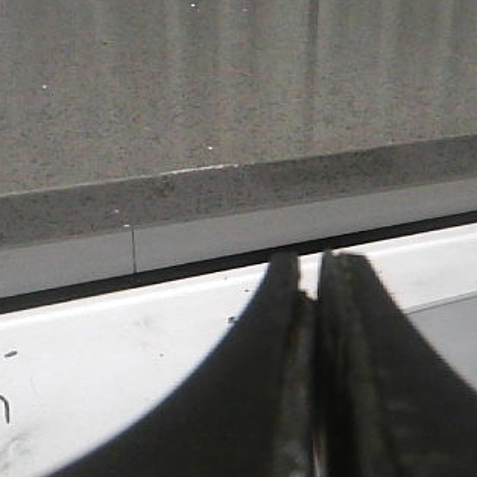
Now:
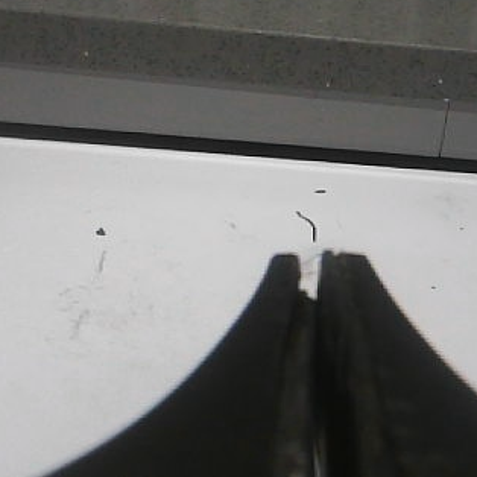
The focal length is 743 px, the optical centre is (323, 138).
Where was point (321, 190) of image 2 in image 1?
[12, 352]
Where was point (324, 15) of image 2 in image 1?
out of view
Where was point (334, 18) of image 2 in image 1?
out of view
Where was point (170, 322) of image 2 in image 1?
out of view
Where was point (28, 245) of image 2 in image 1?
out of view
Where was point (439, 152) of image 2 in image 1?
[135, 268]
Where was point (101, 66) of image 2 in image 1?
out of view
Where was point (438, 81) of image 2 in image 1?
[114, 210]
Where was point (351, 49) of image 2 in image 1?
[15, 202]
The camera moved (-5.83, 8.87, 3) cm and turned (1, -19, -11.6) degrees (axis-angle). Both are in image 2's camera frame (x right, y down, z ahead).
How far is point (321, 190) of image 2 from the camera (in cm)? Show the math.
Same point in image 1: (12, 352)
Lens distortion: small
Without the rotation = (12, 352) rotated by (-1, 19, 11.6) degrees = (239, 310)
Shift in y = 310 − 190 = 120 px
Pixels from centre = 310 − 138 = 172 px
Depth = (focal length × move down − pixels from centre × move ahead) ÷ shift = (743 × 8.87 − 172 × 3) ÷ 120 = (6590.41 − 516) ÷ 120 = 6074.41 ÷ 120 = 50.6 cm
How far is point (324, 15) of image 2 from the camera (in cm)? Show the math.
Same point in image 1: out of view, so can't triangulate
Estimated depth ≈ 55.0 cm
